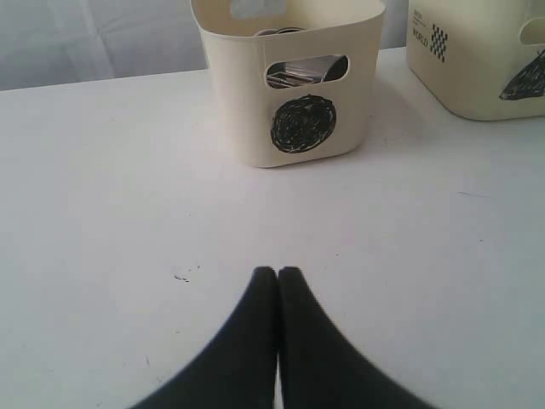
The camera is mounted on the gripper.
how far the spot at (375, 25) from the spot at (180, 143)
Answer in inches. 10.0 in or so.
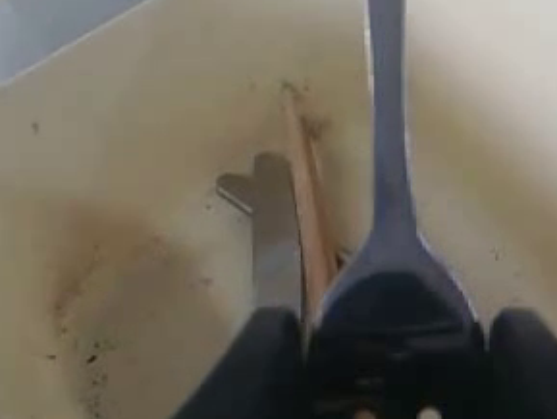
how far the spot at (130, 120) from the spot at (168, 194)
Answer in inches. 1.6 in or so.
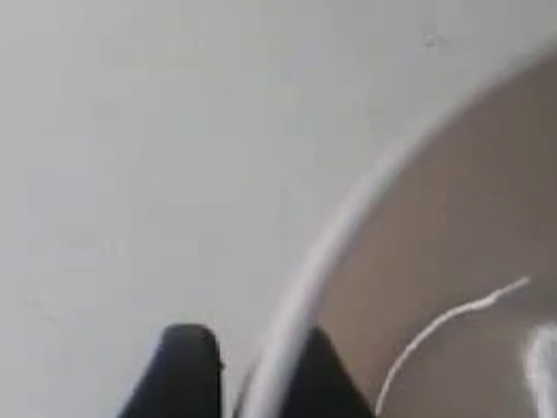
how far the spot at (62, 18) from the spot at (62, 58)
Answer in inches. 0.4 in or so.
